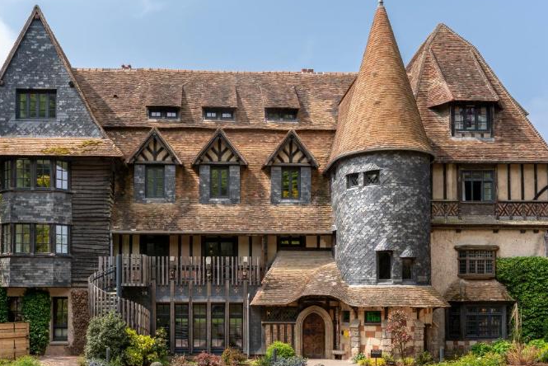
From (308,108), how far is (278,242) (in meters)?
7.33

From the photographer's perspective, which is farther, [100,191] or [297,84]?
[297,84]

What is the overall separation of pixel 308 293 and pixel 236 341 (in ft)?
12.9

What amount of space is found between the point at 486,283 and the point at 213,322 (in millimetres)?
11529

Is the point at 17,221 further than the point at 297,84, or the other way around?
the point at 297,84

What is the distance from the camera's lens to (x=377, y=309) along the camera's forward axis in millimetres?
26745

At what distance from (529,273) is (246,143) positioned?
536 inches

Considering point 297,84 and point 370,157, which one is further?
point 297,84

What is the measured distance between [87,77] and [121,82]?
168 centimetres

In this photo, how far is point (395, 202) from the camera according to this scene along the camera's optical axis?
89.9ft

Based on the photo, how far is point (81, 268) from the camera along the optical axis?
94.3ft

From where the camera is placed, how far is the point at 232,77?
35.5m

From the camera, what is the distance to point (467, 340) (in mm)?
28838

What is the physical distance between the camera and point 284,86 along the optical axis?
3527cm

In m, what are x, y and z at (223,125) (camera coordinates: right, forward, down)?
(-2.38, 32.94, -2.72)

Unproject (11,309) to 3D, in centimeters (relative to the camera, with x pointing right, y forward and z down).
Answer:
(-1085, 2881, 524)

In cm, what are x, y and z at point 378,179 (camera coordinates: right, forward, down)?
(414, 2768, -15)

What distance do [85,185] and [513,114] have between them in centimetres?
1924

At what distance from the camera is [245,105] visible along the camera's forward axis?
3419 centimetres

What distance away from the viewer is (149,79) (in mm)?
34946

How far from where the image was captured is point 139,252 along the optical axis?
3017 centimetres
